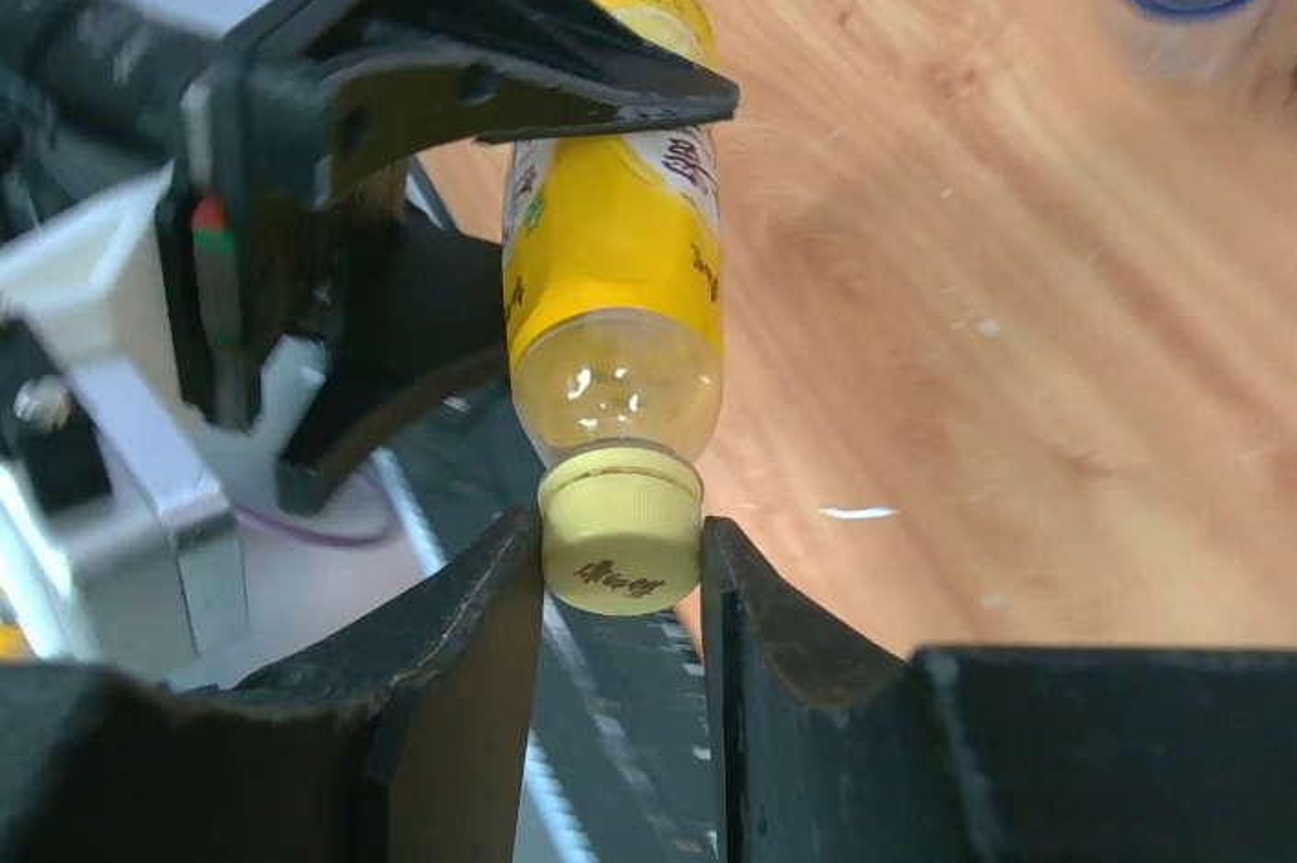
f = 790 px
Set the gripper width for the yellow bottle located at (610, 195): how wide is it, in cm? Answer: 4.4 centimetres
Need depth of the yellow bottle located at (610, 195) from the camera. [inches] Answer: 6.8 inches
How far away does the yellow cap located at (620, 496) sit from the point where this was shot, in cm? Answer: 13.6 centimetres
